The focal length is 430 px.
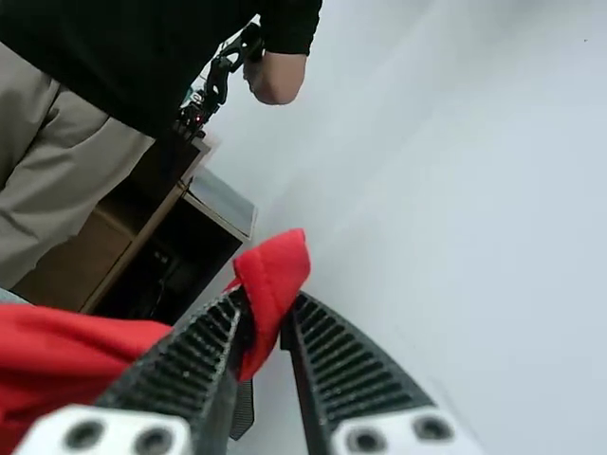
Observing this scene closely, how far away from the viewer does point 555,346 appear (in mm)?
531

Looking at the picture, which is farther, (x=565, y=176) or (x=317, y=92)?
(x=317, y=92)

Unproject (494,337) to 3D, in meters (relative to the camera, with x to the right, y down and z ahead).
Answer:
(0.278, 0.164, 0.611)

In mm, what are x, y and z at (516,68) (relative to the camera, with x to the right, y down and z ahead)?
(460, -324, 912)

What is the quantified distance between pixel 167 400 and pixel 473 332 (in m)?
0.644

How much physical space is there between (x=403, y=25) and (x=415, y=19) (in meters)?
0.041

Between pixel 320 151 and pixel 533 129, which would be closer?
pixel 533 129

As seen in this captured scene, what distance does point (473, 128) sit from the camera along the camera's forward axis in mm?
912

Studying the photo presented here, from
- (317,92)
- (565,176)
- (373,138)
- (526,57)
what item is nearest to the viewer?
(565,176)

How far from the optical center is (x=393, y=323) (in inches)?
31.43

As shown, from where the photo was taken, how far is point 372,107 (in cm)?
134.5

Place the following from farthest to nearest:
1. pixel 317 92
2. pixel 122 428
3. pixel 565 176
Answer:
pixel 317 92, pixel 565 176, pixel 122 428

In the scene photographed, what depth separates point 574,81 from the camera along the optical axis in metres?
0.757

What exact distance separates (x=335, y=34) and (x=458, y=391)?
1.301 metres

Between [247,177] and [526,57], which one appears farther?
[247,177]

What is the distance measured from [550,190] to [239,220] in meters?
0.856

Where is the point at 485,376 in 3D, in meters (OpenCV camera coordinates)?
(0.255, 0.211, 0.591)

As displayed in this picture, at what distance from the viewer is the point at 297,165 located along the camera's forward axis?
1513mm

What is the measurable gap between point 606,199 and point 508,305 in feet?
0.632

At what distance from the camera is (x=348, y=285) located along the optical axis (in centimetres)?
97.9

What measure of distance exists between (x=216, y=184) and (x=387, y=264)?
2.520 ft

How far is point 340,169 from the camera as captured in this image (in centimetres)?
130.5

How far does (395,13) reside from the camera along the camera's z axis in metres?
1.461
